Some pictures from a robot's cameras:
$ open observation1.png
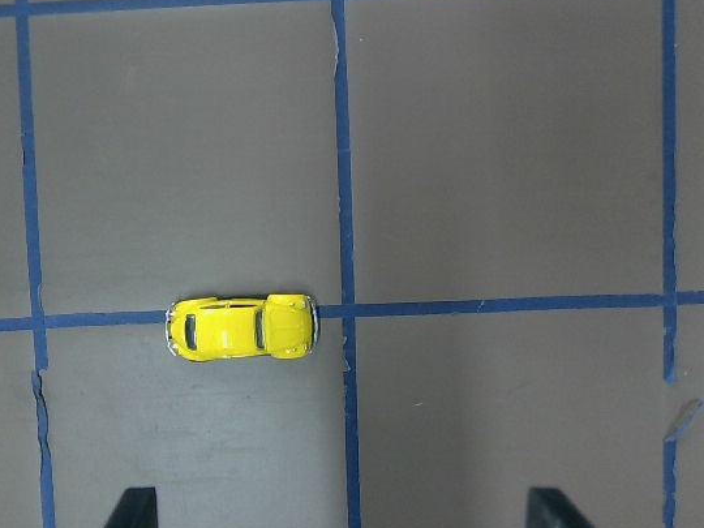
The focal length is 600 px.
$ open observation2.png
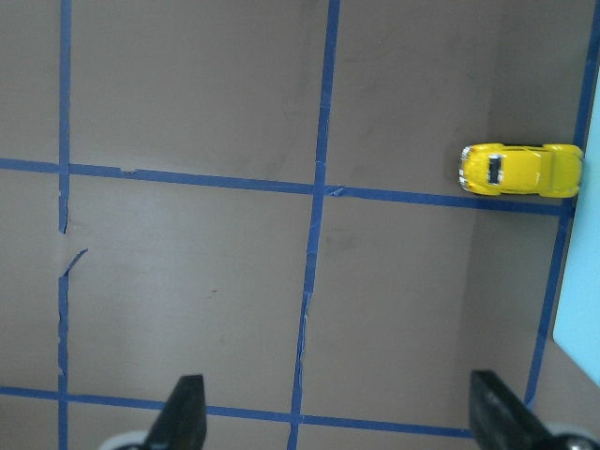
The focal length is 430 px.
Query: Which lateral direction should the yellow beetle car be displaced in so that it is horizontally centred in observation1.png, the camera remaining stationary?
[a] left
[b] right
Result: b
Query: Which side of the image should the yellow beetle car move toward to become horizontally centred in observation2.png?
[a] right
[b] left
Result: b
